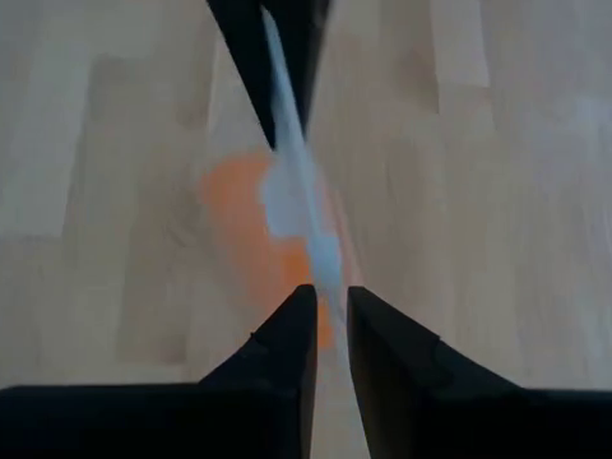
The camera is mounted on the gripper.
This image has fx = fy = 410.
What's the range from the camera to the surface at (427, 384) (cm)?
6.0
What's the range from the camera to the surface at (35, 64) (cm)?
28.7
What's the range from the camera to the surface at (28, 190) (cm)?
26.2
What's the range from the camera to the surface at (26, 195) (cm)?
26.1
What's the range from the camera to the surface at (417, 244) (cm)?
28.5
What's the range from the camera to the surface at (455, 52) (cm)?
33.3
